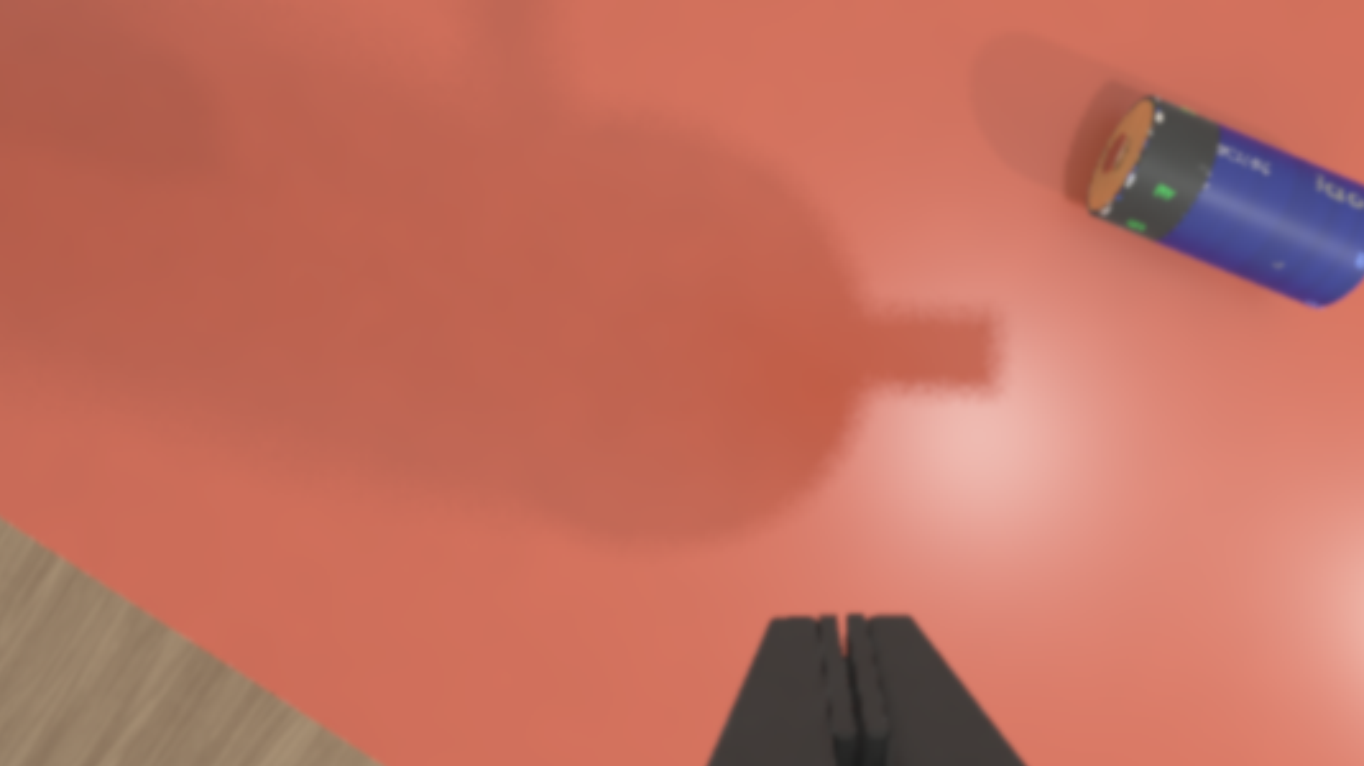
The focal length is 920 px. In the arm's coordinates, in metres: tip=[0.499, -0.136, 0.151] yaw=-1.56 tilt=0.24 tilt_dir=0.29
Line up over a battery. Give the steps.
Battery: pixel (1240, 202)
Spot straight below the gripper: (822, 459)
Offset right in the picture ~ 0.078 m
Offset up in the picture ~ 0.058 m
Picture right, in the arm's axes = (cos(yaw), sin(yaw)) = (cos(-1.56), sin(-1.56)) = (0.011, -1.000)
Picture up, in the arm's axes = (-sin(yaw), cos(yaw)) = (1.000, 0.011)
Move = offset right * picture right + offset up * picture up = 0.078 * (0.011, -1.000) + 0.058 * (1.000, 0.011) = (0.059, -0.077) m
New position = tip + move = (0.499, -0.136) + (0.059, -0.077) = (0.558, -0.213) m
Distance to move = sqrt(0.059**2 + (-0.077)**2) = 0.097 m
Lined up already (within 0.02 m)? 0.097 >= 0.02, so no
